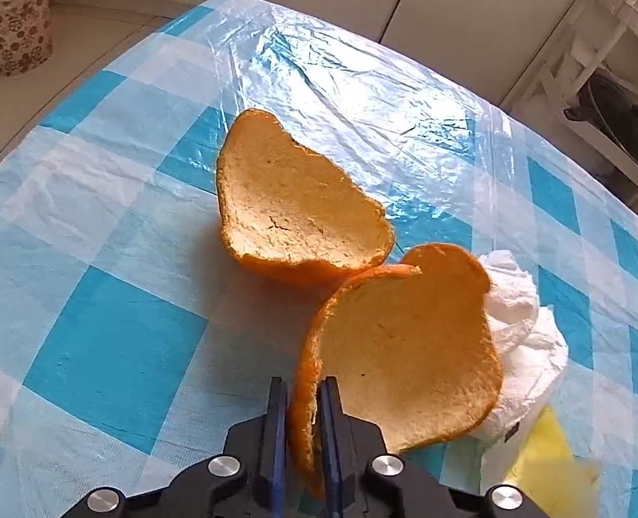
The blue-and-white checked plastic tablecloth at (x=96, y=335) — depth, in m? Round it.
0.13 meters
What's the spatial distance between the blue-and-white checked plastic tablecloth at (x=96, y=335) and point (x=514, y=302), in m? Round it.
0.18 meters
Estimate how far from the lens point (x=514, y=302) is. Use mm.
164 millimeters
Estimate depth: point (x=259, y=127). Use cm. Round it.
17 centimeters
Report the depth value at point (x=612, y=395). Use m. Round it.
0.19 meters
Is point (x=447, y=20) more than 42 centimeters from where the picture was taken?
Yes
